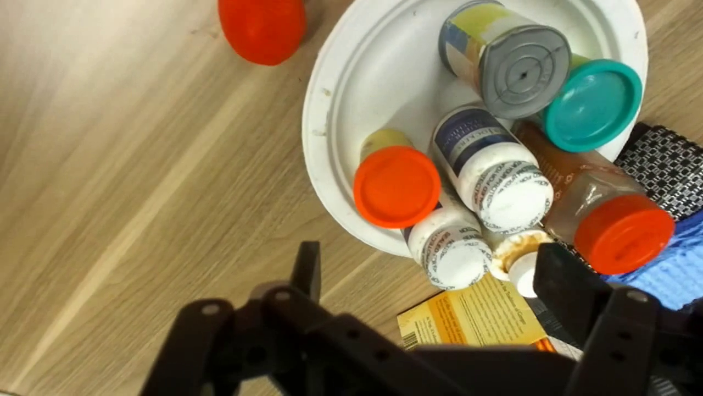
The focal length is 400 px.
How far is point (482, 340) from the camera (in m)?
0.318
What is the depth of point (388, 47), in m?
0.237
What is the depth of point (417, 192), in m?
0.223
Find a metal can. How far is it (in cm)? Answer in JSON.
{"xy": [503, 53], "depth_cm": 18.7}
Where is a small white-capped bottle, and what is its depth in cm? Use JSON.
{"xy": [516, 246], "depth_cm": 22.8}
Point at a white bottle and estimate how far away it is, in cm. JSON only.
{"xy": [489, 164], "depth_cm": 20.9}
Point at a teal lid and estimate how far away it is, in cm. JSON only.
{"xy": [591, 111], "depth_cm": 22.4}
